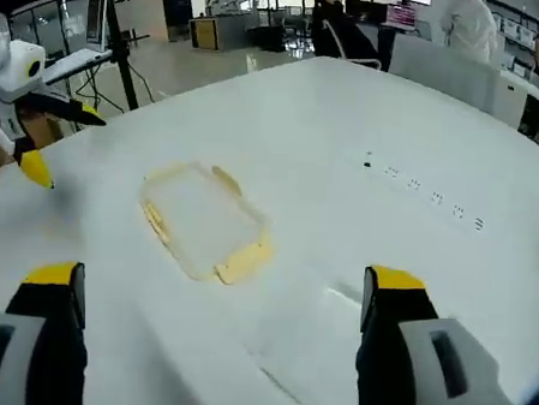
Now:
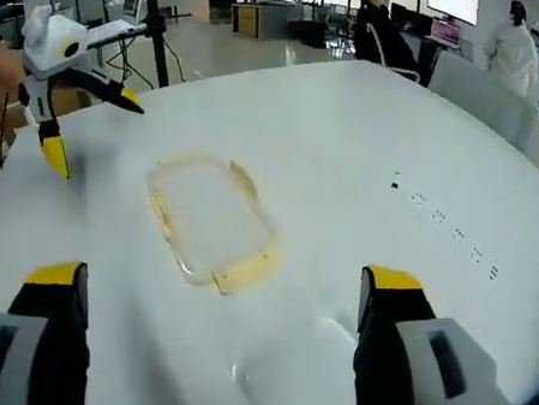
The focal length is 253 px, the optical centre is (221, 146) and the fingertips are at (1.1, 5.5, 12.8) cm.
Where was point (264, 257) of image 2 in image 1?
[259, 246]
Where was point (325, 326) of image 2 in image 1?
[326, 298]
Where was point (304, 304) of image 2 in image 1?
[303, 281]
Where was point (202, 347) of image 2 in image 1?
[215, 336]
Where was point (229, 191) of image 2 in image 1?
[217, 193]
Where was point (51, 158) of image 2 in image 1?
[31, 171]
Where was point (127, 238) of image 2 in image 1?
[127, 250]
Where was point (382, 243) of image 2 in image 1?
[364, 219]
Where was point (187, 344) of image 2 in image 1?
[196, 336]
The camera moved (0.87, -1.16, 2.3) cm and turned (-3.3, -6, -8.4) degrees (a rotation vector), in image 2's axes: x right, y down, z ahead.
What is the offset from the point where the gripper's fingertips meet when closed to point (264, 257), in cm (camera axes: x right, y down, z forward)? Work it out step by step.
In image 1: (259, 246)
Lens distortion: too large to triangulate
Depth ≈ 22.8 cm
Right of the camera ≈ 4.1 cm
Down from the camera ≈ 10.9 cm
From the fingertips = (right, down, depth) - fingertips = (4.1, 10.9, 22.8) - (1.1, 5.5, 12.8) = (3.0, 5.4, 10.0) cm
Is that point where the fingertips would close? no
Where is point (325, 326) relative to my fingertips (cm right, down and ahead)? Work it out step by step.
In image 1: (326, 298)
Lens distortion: too large to triangulate
Depth ≈ 16.3 cm
Right of the camera ≈ 8.9 cm
Down from the camera ≈ 15.4 cm
From the fingertips = (right, down, depth) - fingertips = (8.9, 15.4, 16.3) - (1.1, 5.5, 12.8) = (7.8, 9.9, 3.5) cm
Is that point where the fingertips would close? no
